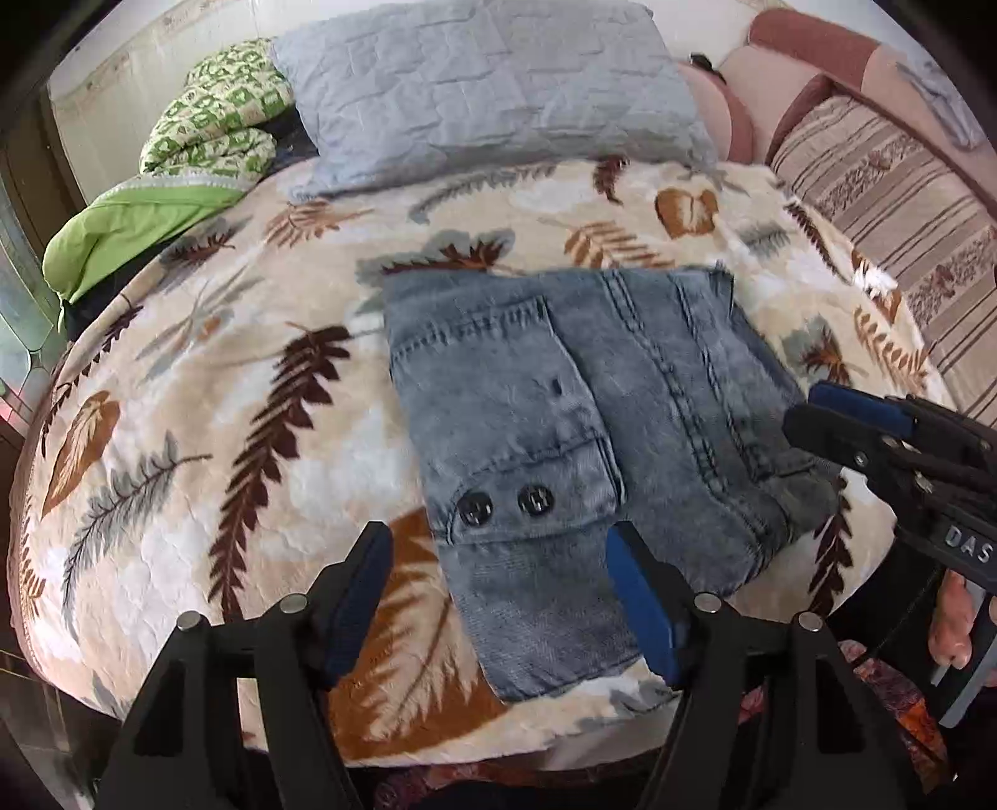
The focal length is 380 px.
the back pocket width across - 3.3 inches
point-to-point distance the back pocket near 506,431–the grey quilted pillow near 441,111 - 17.7 inches
